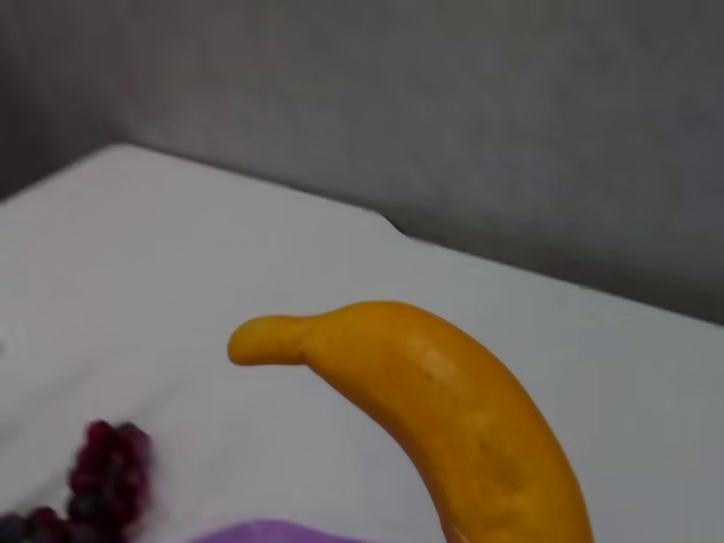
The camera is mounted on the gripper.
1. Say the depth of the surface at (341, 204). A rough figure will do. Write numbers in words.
seventy-two centimetres
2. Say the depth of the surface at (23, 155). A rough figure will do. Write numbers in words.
one hundred eleven centimetres
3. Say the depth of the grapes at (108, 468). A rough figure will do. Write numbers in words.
forty-three centimetres
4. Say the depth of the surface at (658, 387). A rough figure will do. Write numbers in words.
forty-seven centimetres
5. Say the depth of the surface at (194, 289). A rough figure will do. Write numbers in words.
sixty-one centimetres
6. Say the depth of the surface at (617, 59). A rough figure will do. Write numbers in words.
forty-nine centimetres
